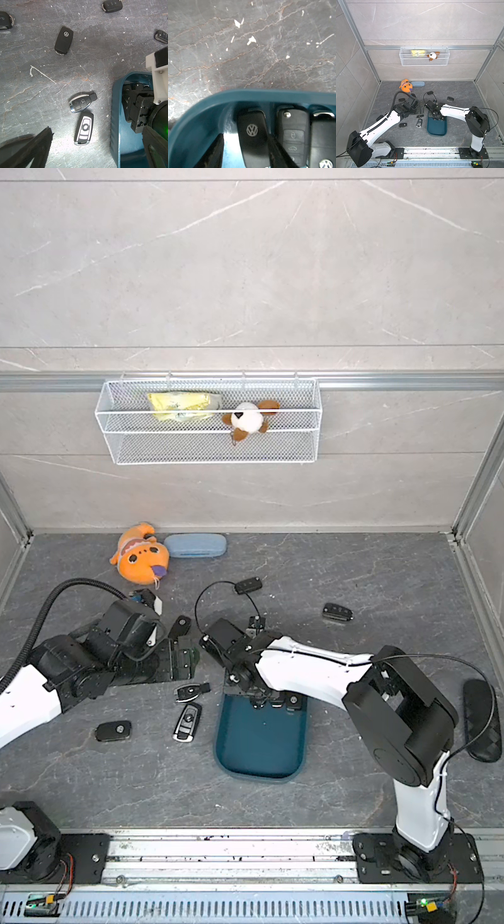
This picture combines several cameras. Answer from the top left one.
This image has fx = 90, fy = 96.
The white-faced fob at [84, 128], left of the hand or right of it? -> Left
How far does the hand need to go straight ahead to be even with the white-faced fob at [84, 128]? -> 9.4 cm
